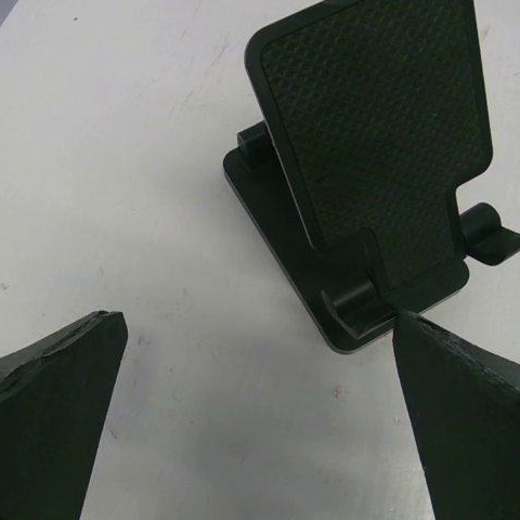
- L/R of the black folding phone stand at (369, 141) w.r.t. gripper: right
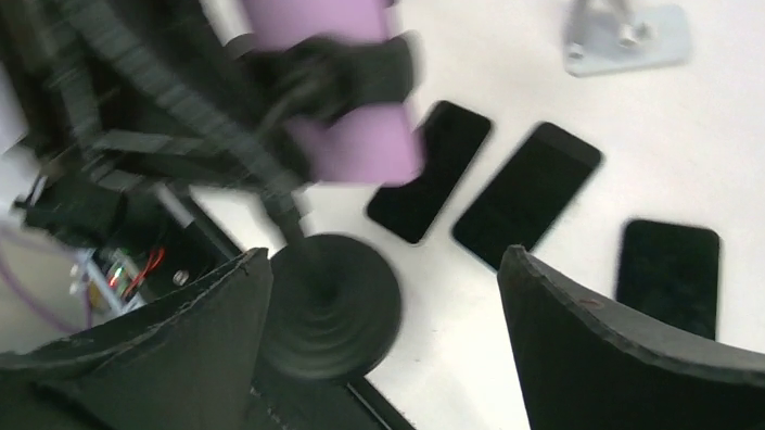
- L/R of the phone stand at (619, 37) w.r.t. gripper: right
